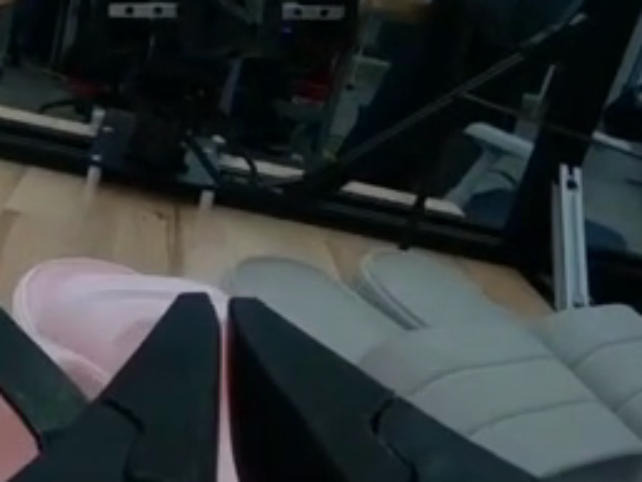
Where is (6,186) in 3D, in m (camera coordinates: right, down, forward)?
(-0.271, -0.047, 0.662)

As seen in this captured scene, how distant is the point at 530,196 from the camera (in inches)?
32.45

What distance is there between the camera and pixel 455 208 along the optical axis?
3.147 feet

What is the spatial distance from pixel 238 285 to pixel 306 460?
368 millimetres

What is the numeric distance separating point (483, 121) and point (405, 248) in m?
0.144

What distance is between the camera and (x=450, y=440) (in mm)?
71

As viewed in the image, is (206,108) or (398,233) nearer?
(206,108)

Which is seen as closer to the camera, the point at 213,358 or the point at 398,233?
the point at 213,358

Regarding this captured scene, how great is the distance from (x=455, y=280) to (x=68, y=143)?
1.413 feet

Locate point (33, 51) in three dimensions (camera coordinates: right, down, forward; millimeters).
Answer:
(-1622, -1079, 4336)

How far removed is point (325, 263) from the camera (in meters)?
0.714

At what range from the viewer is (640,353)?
0.413m

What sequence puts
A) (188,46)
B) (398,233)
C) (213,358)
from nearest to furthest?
(213,358), (188,46), (398,233)

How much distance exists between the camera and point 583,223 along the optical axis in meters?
0.783

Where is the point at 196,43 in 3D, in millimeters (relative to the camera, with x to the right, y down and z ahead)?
(-88, -139, 559)

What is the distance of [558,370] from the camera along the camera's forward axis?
1.209 feet

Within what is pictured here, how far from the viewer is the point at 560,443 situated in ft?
1.078

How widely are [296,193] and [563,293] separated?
247mm

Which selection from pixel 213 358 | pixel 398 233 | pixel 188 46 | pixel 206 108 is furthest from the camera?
pixel 398 233

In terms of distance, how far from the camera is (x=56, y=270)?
0.375 metres

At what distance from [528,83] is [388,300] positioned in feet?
1.282

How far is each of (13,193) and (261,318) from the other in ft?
2.018

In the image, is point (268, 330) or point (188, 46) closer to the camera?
point (268, 330)
